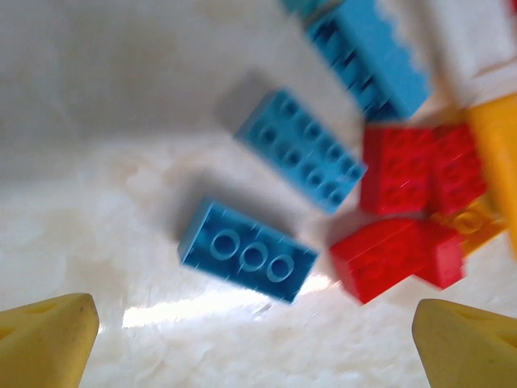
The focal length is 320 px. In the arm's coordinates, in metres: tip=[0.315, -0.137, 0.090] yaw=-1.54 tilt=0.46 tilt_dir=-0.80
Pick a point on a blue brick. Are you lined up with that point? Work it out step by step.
Blue brick: at (224, 244)
Spot straight below the gripper: (212, 252)
Gap right in the picture ≈ 0.006 m
Gap up in the picture ≈ 0.002 m
Picture right, in the arm's axes = (cos(yaw), sin(yaw)) = (cos(-1.54), sin(-1.54)) = (0.031, -1.000)
Picture up, in the arm's axes = (-sin(yaw), cos(yaw)) = (1.000, 0.031)
Move = gap right × picture right + gap up × picture up = 0.006 × (0.031, -1.000) + 0.002 × (1.000, 0.031) = (0.002, -0.006) m
New position = tip + move = (0.315, -0.137) + (0.002, -0.006) = (0.317, -0.143) m
Length of the move = √(0.002² + (-0.006)²) = 0.006 m
Lined up (within 0.02 m)? 0.006 < 0.02, so yes
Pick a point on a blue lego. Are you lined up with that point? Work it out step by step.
Blue lego: at (350, 35)
Spot straight below the gripper: (212, 252)
Gap right in the picture ≈ 0.061 m
Gap up in the picture ≈ 0.098 m
Picture right, in the arm's axes = (cos(yaw), sin(yaw)) = (cos(-1.54), sin(-1.54)) = (0.031, -1.000)
Picture up, in the arm's axes = (-sin(yaw), cos(yaw)) = (1.000, 0.031)
Move = gap right × picture right + gap up × picture up = 0.061 × (0.031, -1.000) + 0.098 × (1.000, 0.031) = (0.100, -0.058) m
New position = tip + move = (0.315, -0.137) + (0.100, -0.058) = (0.415, -0.195) m
Length of the move = √(0.100² + (-0.058)²) = 0.116 m
Lined up (within 0.02 m)? 0.116 ≥ 0.02, so no
